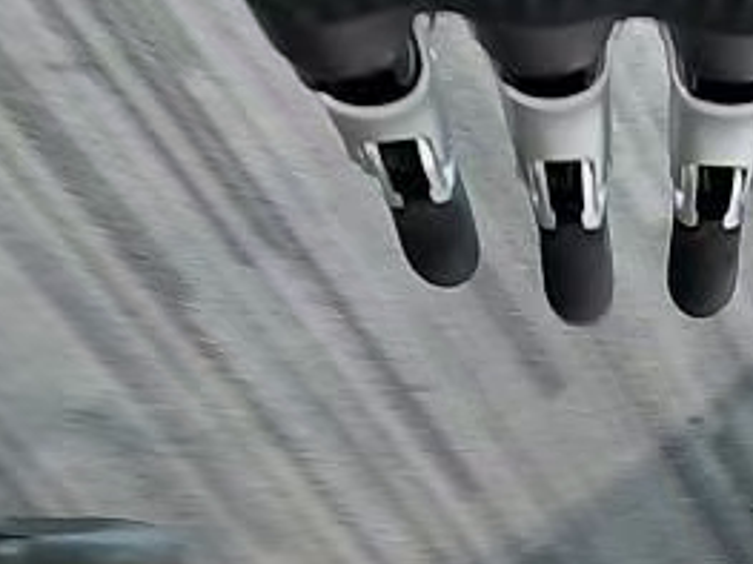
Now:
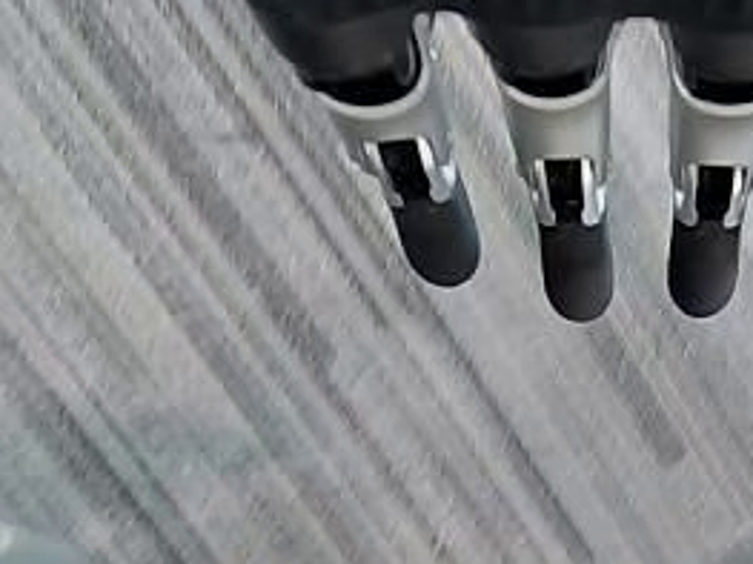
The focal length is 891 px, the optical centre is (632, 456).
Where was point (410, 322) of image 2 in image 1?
[273, 257]
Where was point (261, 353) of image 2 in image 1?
[114, 294]
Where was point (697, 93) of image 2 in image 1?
on the gripper
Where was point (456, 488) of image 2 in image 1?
[333, 426]
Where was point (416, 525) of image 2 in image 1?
[293, 465]
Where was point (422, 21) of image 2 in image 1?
on the gripper
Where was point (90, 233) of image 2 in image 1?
out of view
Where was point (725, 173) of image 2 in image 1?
on the gripper
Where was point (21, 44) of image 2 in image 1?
out of view
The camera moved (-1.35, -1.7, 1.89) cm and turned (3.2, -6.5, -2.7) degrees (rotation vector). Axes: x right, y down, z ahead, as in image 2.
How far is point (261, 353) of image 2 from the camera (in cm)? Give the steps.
Same point in image 1: (114, 294)
Lens distortion: small
With the camera's turn undone = (114, 294) rotated by (-3.2, 6.5, 2.7) degrees = (252, 332)
Parallax in y = 332 - 353 = -21 px
Pixels from centre = 332 - 456 = -124 px
Depth = (focal length * move down - pixels from centre * move ahead) / parallax = (891 * (-1.7) - (-124) * 1.89) / (-21) = (-1514.7 - (-234.36)) / (-21) = -1280.34 / (-21) = 61.0 cm
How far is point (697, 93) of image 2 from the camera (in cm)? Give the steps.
Same point in image 1: it moves with the camera, so can't triangulate
Depth ≈ 14.1 cm
